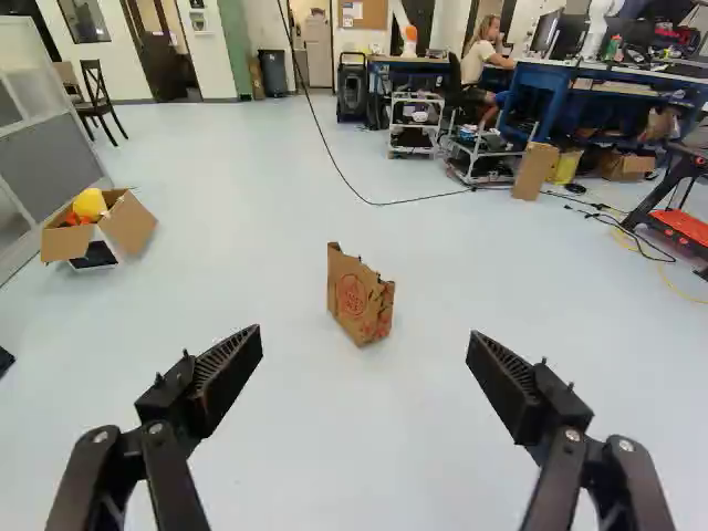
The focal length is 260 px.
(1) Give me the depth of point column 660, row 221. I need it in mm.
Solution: Roughly 1864 mm.
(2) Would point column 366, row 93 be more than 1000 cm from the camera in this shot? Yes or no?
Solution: No.
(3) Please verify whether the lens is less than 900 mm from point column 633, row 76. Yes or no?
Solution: No.
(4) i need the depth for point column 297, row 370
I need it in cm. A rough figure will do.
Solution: Roughly 110 cm.
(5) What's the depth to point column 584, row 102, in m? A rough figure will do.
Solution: Roughly 2.33 m.
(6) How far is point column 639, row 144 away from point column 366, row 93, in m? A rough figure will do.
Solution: Roughly 3.58 m.
